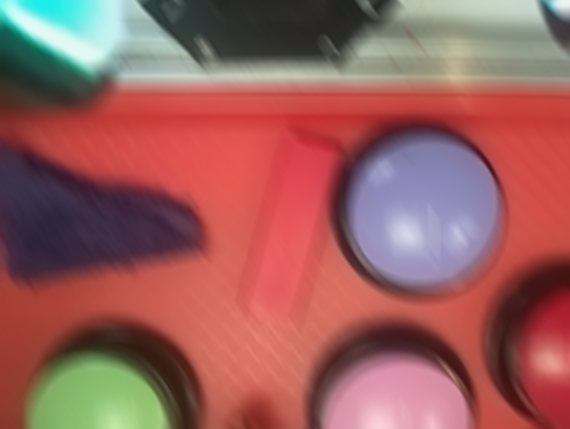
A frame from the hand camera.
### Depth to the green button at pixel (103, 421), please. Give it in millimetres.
Looking through the camera, the green button at pixel (103, 421) is about 267 millimetres away.

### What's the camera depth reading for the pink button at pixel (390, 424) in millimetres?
The image puts the pink button at pixel (390, 424) at a depth of 266 millimetres.

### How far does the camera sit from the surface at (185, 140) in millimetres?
Seen from the camera, the surface at (185, 140) lies at a depth of 298 millimetres.

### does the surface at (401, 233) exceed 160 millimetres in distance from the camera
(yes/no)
yes

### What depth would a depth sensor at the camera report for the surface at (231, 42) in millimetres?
Judging by eye, the surface at (231, 42) is 278 millimetres from the camera.

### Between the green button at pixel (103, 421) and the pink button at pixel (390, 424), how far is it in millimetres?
The straight-line distance between the pink button at pixel (390, 424) and the green button at pixel (103, 421) is 139 millimetres.

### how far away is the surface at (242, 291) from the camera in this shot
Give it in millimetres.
Measured from the camera, the surface at (242, 291) is 299 millimetres away.

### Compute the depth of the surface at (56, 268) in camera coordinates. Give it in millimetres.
The surface at (56, 268) has a depth from the camera of 294 millimetres.

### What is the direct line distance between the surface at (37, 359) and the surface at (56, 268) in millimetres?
Measured point to point, the surface at (37, 359) and the surface at (56, 268) are 56 millimetres apart.

